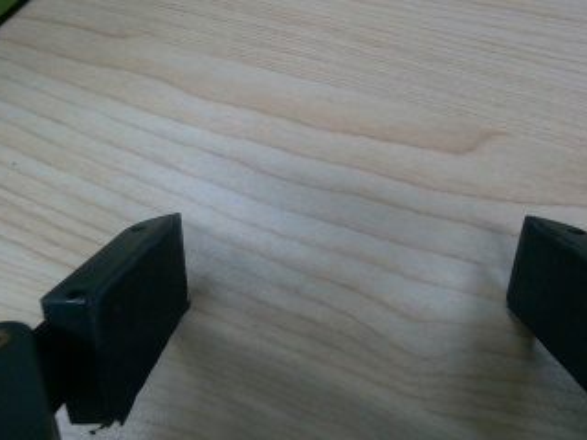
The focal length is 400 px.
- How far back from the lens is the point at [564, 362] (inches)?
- Somewhere near 2.9 in.
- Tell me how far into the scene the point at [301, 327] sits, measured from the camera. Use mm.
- Estimated at 96 mm.
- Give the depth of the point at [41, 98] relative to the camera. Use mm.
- 135 mm or so.
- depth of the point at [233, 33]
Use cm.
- I'd say 14.7 cm.
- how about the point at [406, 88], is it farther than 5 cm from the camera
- Yep.
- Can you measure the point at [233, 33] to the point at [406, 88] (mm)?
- It's about 66 mm.
